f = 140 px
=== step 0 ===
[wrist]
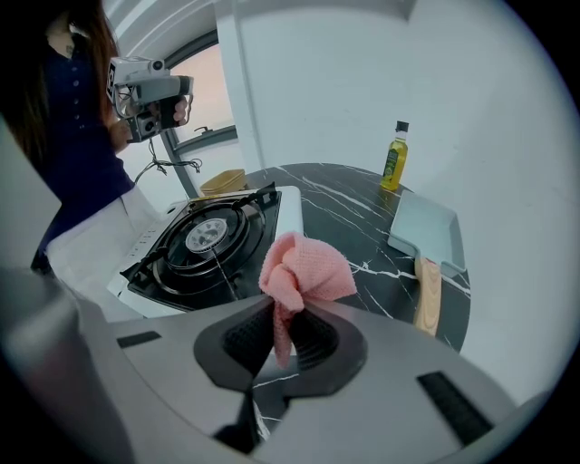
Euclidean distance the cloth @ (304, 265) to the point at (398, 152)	43cm
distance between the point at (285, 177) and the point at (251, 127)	47cm
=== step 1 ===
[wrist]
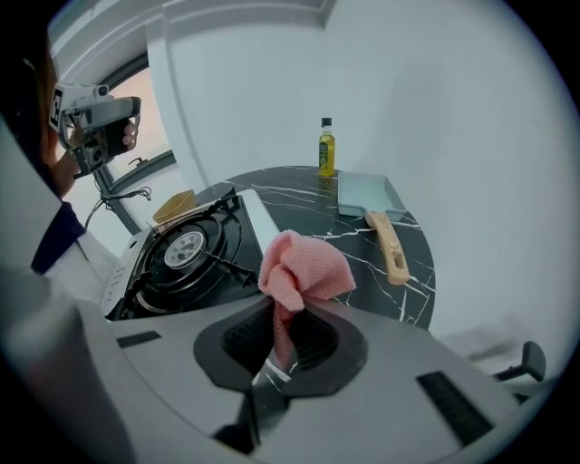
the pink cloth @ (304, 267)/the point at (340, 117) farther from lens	the point at (340, 117)
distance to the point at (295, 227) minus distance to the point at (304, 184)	-16cm
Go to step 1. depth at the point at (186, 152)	62cm
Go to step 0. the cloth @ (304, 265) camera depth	10cm
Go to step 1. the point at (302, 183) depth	47cm
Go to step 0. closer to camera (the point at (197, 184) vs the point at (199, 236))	the point at (199, 236)
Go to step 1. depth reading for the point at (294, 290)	9cm
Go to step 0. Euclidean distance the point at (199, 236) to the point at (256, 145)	77cm
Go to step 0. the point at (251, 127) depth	67cm
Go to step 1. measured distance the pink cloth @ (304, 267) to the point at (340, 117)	95cm
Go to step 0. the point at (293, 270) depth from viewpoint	10cm
